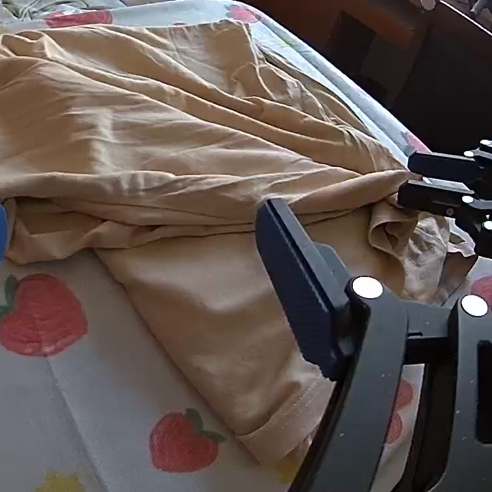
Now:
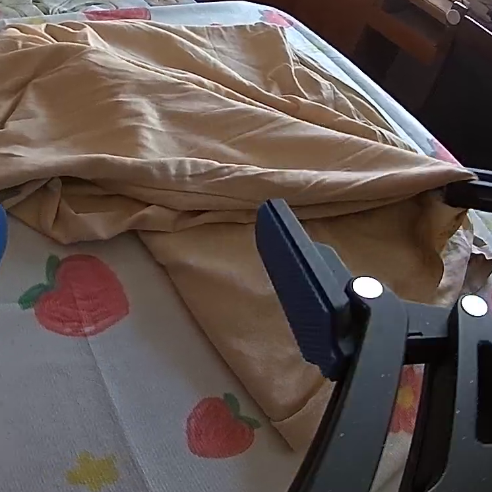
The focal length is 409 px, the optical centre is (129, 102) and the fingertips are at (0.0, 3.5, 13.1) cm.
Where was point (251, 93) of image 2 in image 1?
[213, 96]
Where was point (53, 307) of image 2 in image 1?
[13, 328]
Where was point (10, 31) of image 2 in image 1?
out of view
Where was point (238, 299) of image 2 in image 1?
[195, 315]
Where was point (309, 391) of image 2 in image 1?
[274, 404]
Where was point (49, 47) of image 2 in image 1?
[1, 62]
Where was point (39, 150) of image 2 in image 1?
out of view
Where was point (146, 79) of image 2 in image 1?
[98, 90]
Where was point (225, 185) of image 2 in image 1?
[179, 199]
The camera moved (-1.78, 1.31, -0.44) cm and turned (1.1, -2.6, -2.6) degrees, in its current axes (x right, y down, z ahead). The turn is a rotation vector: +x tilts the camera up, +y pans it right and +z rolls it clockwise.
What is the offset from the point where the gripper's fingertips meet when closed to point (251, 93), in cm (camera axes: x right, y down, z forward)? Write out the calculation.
Same point in image 1: (213, 96)
Lens distortion: too large to triangulate
Depth ≈ 32.8 cm
Right of the camera ≈ 10.1 cm
Down from the camera ≈ -0.8 cm
Offset = (right, down, depth) - fingertips = (10.1, -0.8, 32.8) - (0.0, 3.5, 13.1) = (10.1, -4.3, 19.7) cm
Would closing now pinch that exact spot? no
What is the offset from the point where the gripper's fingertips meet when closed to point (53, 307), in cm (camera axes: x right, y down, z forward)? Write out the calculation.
Same point in image 1: (13, 328)
Lens distortion: too large to triangulate
Depth ≈ 18.1 cm
Right of the camera ≈ -3.8 cm
Down from the camera ≈ 10.1 cm
Offset = (right, down, depth) - fingertips = (-3.8, 10.1, 18.1) - (0.0, 3.5, 13.1) = (-3.8, 6.6, 5.0) cm
Would closing now pinch that exact spot? no
